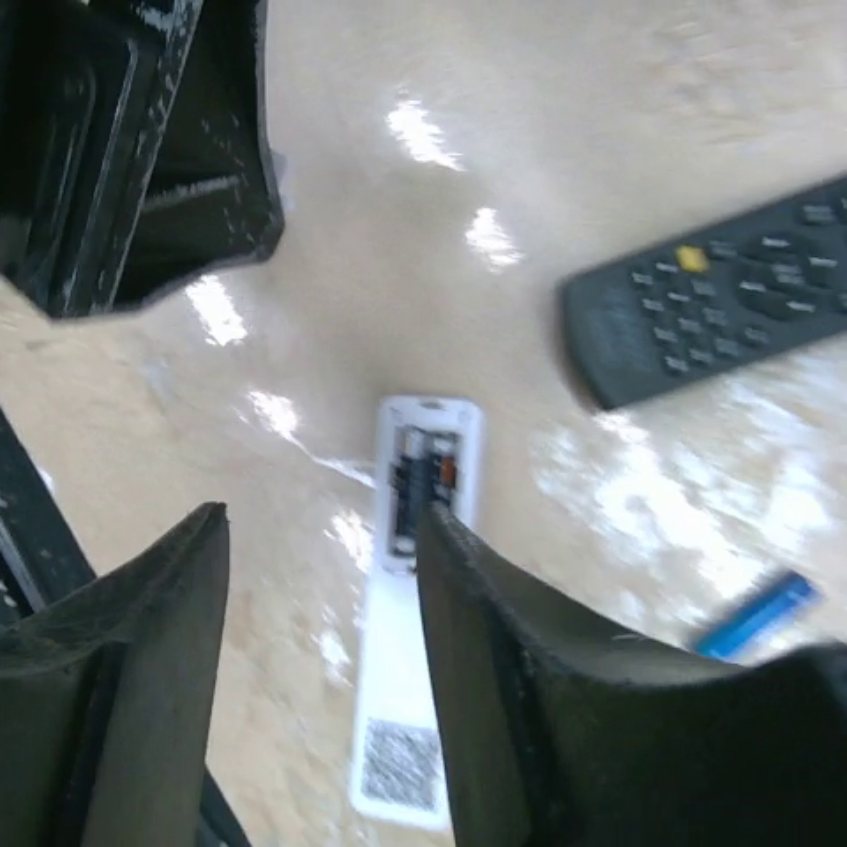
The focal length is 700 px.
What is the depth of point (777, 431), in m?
0.23
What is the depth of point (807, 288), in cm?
20.9
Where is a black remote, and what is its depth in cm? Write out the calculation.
Pixel: (779, 277)
Edges: (712, 227), (759, 358)
Apparent size = sqrt((759 - 712)**2 + (358 - 227)**2) = 139 px
Physical size ~ 4.3 cm
Distance from the camera = focal length * physical size / apparent size = 700 * 4.3 / 139 = 21.7 cm
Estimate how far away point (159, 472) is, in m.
0.29
